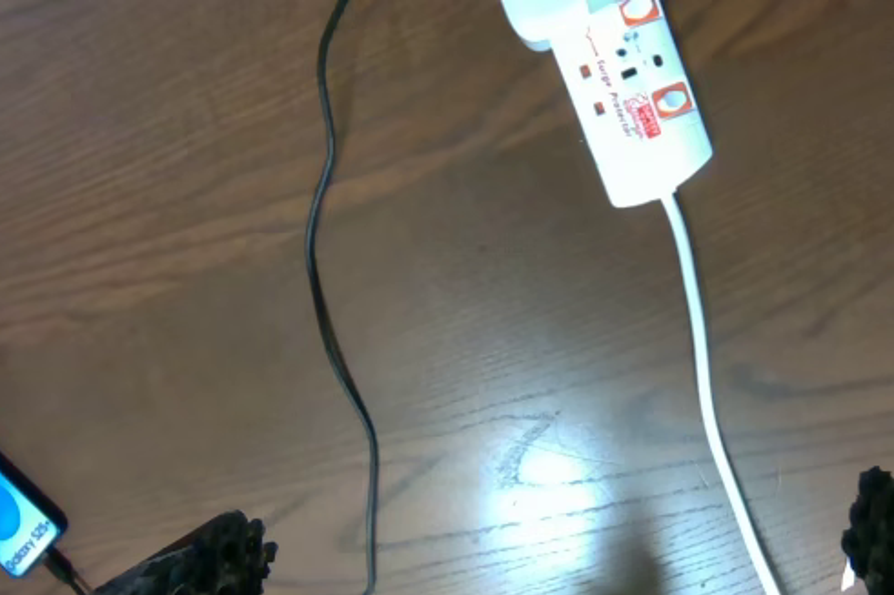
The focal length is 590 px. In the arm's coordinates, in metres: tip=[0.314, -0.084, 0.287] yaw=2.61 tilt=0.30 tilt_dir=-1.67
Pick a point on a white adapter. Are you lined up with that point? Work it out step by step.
White adapter: pixel (607, 35)
Spot straight below the gripper: (593, 309)
Error right in the picture ≈ 0.005 m
Error up in the picture ≈ 0.159 m
Picture right, in the arm's axes = (cos(yaw), sin(yaw)) = (cos(2.61), sin(2.61)) = (-0.862, 0.507)
Picture up, in the arm's axes = (-sin(yaw), cos(yaw)) = (-0.507, -0.862)
Move = error right · picture right + error up · picture up = 0.005 · (-0.862, 0.507) + 0.159 · (-0.507, -0.862) = (-0.085, -0.135) m
Target = tip + move = (0.314, -0.084) + (-0.085, -0.135) = (0.229, -0.219) m
Length of the move = √((-0.085)² + (-0.135)²) = 0.160 m
Lined up (within 0.02 m)? 0.160 ≥ 0.02, so no
